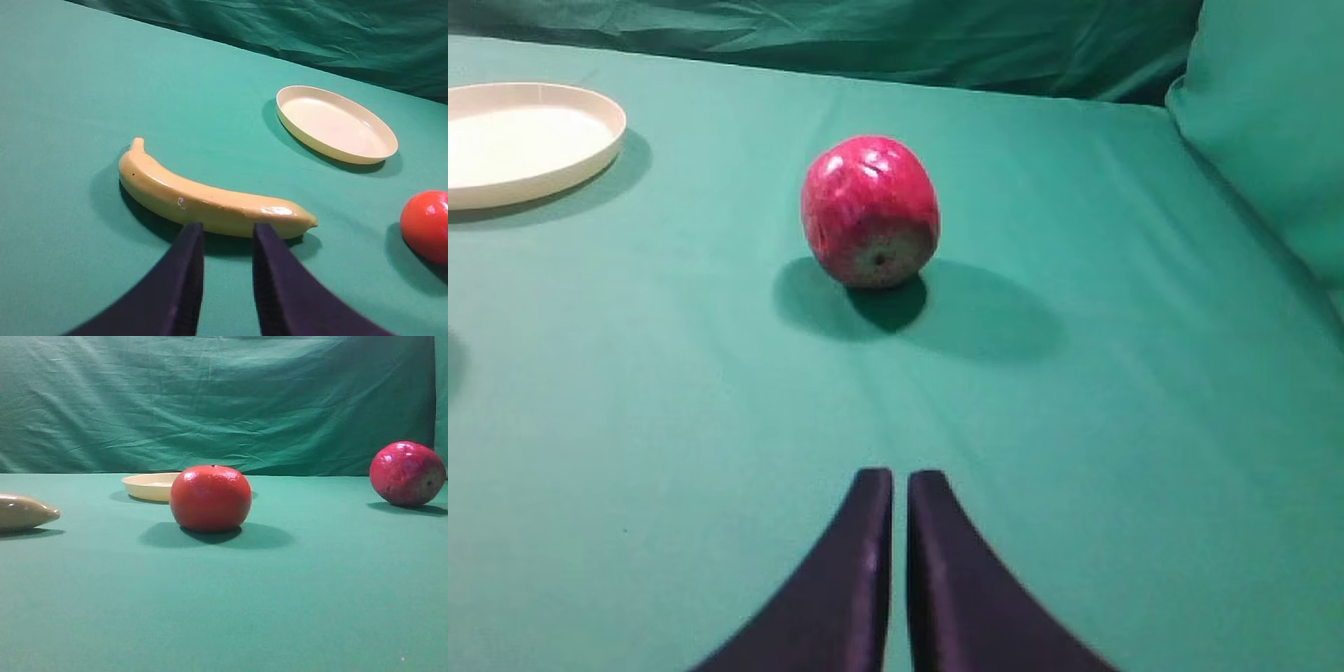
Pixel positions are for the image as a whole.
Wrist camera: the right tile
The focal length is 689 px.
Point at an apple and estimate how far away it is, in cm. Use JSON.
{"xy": [870, 210], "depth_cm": 35.5}
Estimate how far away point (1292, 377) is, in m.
0.36
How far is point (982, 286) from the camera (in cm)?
40.8
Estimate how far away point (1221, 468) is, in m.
0.31
